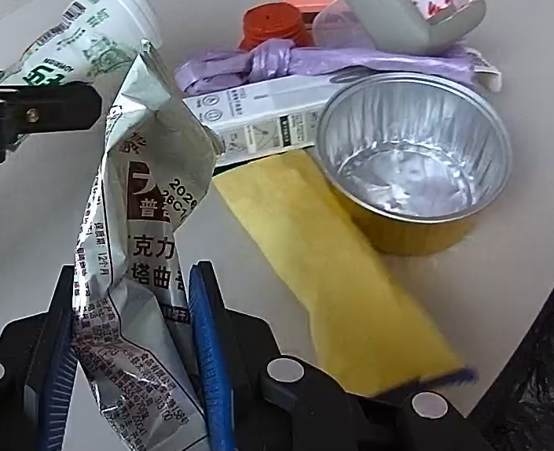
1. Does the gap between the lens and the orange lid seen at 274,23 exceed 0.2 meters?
yep
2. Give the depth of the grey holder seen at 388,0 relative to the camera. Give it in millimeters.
About 188 millimeters.
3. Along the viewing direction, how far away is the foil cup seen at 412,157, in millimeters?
Its depth is about 218 millimeters.
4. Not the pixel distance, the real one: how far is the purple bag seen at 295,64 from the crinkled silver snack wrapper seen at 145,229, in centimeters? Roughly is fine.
About 15 centimeters apart.
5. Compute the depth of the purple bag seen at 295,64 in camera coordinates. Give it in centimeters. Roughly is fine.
Estimated at 23 centimeters.
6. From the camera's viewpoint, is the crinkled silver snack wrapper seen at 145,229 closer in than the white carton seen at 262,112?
yep
